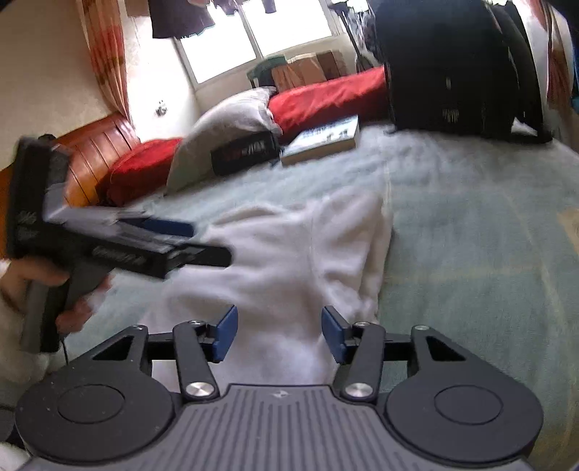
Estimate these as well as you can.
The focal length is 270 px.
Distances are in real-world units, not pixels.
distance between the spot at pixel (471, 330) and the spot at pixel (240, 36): 2.917 meters
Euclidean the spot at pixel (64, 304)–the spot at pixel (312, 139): 0.644 meters
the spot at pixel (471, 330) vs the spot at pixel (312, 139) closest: the spot at pixel (471, 330)
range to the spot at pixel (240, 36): 2.035 meters
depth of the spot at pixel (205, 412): 0.050 meters
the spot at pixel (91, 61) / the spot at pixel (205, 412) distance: 2.289 meters
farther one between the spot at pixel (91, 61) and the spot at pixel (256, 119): the spot at pixel (91, 61)
